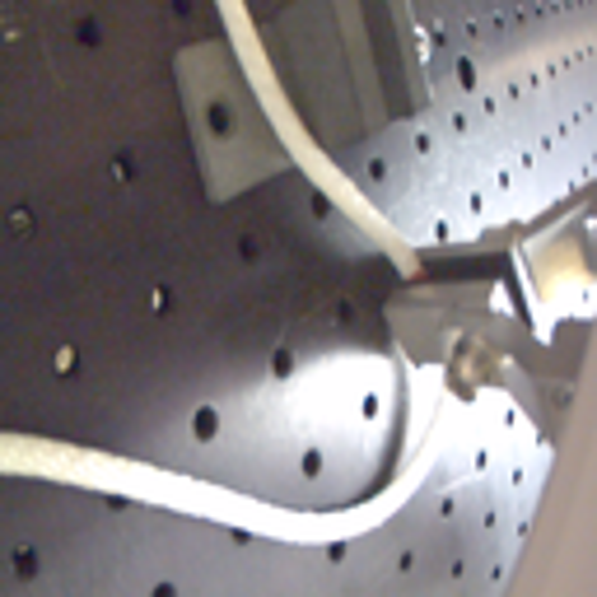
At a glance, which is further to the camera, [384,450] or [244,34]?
[384,450]

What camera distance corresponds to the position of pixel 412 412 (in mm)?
155

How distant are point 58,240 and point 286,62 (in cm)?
6.2

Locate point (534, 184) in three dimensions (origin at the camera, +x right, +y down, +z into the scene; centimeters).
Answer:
(10.4, -4.0, 20.2)

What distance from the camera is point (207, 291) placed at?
11.2cm

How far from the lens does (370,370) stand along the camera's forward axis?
143 mm

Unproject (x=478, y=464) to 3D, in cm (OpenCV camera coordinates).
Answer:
(7.1, 4.9, 18.6)

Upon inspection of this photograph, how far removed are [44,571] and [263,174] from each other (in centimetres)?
8.5

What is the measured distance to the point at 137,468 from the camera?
99 mm

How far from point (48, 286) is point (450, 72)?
0.464 feet

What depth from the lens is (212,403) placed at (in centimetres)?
11.3

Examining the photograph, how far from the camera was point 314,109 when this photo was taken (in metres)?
0.112

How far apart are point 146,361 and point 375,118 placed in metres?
0.065

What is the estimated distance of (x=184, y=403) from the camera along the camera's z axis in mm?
109

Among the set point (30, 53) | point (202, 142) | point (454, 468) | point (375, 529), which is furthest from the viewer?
point (454, 468)

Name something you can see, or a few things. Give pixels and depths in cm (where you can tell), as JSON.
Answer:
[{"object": "metal bracket", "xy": [221, 146], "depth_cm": 10.9}, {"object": "cable", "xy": [305, 146]}]

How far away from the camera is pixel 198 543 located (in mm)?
111
